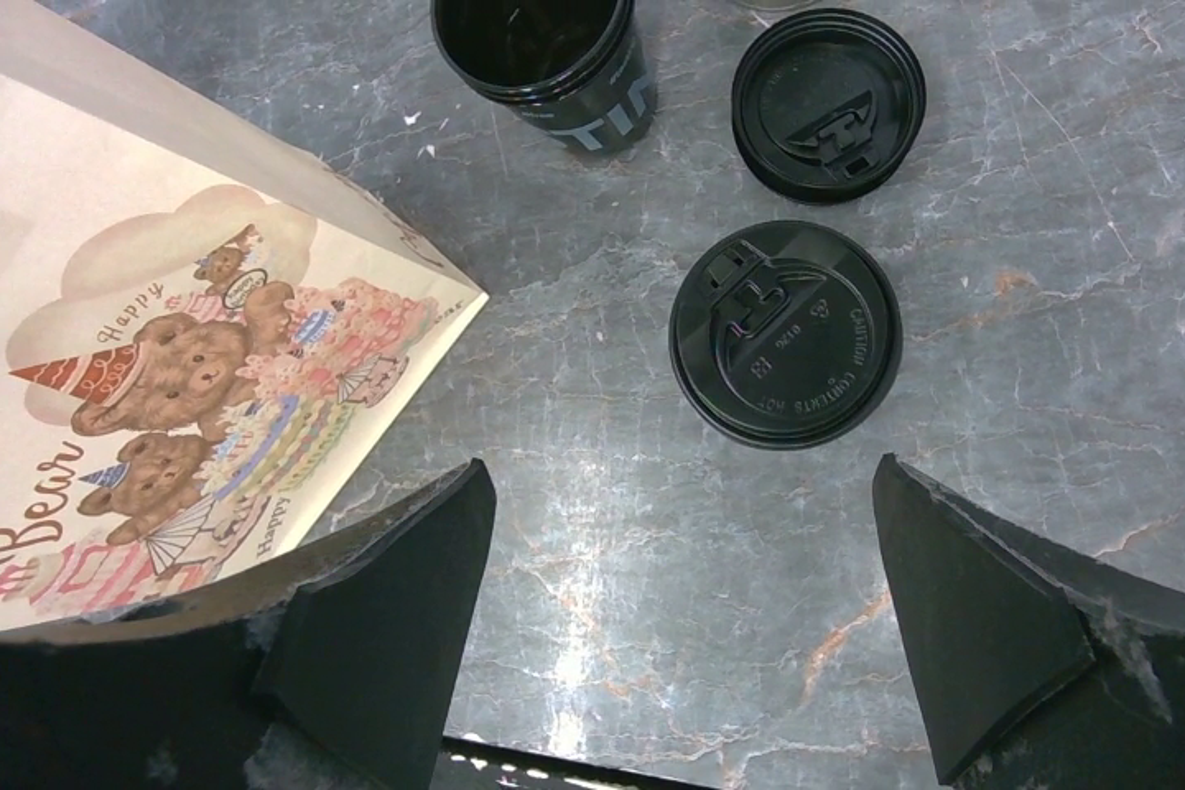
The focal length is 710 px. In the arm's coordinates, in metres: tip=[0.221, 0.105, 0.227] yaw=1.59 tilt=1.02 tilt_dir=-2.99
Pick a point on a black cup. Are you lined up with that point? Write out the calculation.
Black cup: pixel (545, 56)
Spot straight below the gripper: (776, 479)
Error right in the picture ≈ -0.107 m
Error up in the picture ≈ 0.209 m
Picture right, in the arm's axes = (cos(yaw), sin(yaw)) = (cos(1.59), sin(1.59)) = (-0.019, 1.000)
Picture up, in the arm's axes = (-sin(yaw), cos(yaw)) = (-1.000, -0.019)
Move = error right * picture right + error up * picture up = -0.107 * (-0.019, 1.000) + 0.209 * (-1.000, -0.019) = (-0.207, -0.111) m
New position = tip + move = (0.221, 0.105) + (-0.207, -0.111) = (0.014, -0.006) m
Distance to move = sqrt((-0.207)^2 + (-0.111)^2) = 0.235 m
Lined up (within 0.02 m)? 0.235 >= 0.02, so no
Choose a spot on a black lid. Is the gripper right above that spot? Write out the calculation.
Black lid: pixel (787, 320)
Spot straight below the gripper: (776, 479)
Error right in the picture ≈ 0.014 m
Error up in the picture ≈ 0.060 m
Picture right, in the arm's axes = (cos(yaw), sin(yaw)) = (cos(1.59), sin(1.59)) = (-0.019, 1.000)
Picture up, in the arm's axes = (-sin(yaw), cos(yaw)) = (-1.000, -0.019)
Move = error right * picture right + error up * picture up = 0.014 * (-0.019, 1.000) + 0.060 * (-1.000, -0.019) = (-0.060, 0.013) m
New position = tip + move = (0.221, 0.105) + (-0.060, 0.013) = (0.161, 0.118) m
Distance to move = sqrt((-0.060)^2 + 0.013^2) = 0.061 m
Lined up (within 0.02 m)? 0.061 >= 0.02, so no
